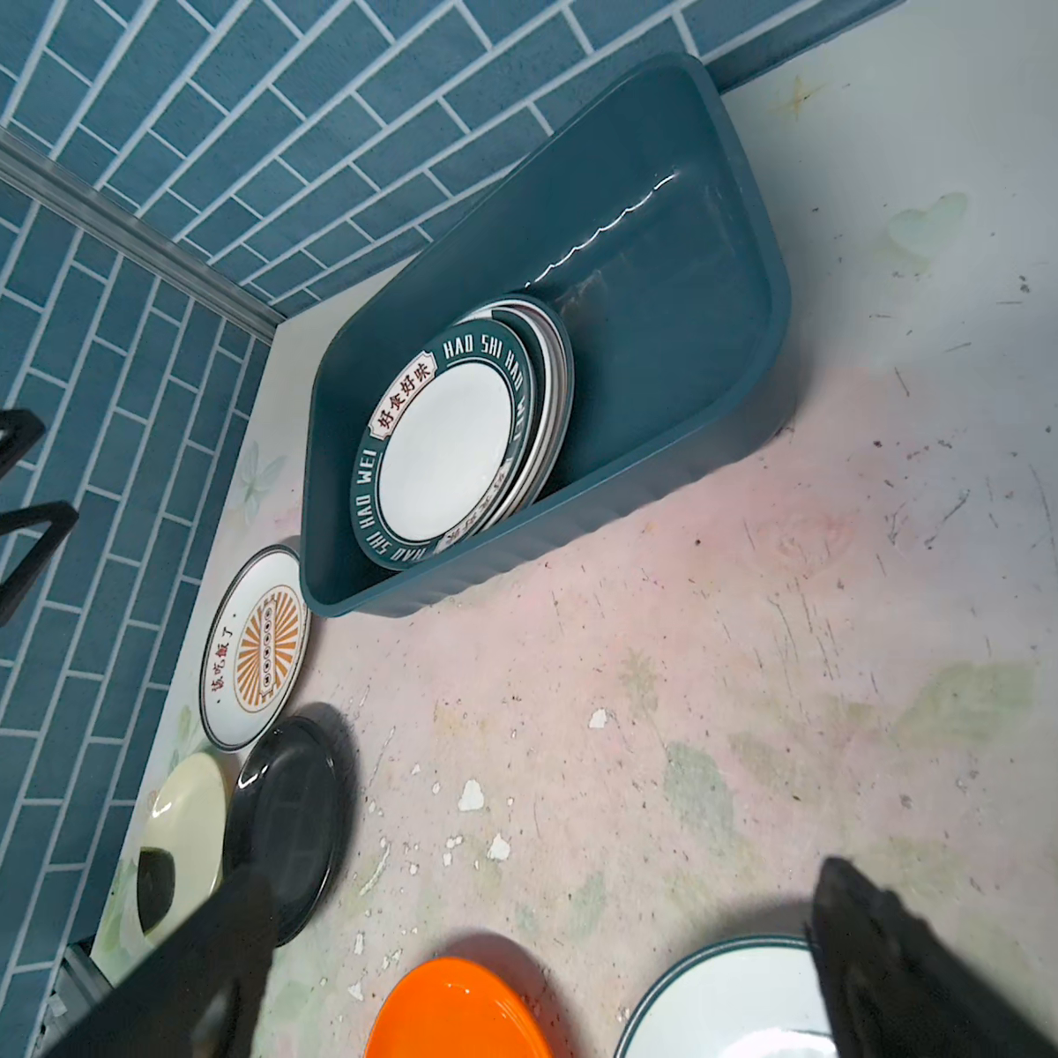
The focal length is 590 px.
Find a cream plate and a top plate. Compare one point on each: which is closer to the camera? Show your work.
Cream plate: at (737, 1001), depth ≈ 24.2 cm
Top plate: at (443, 443), depth ≈ 45.0 cm
Compare the depths: 24.2 < 45.0
Closer: cream plate
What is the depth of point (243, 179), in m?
0.608
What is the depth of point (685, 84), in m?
0.345
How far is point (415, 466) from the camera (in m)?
0.452
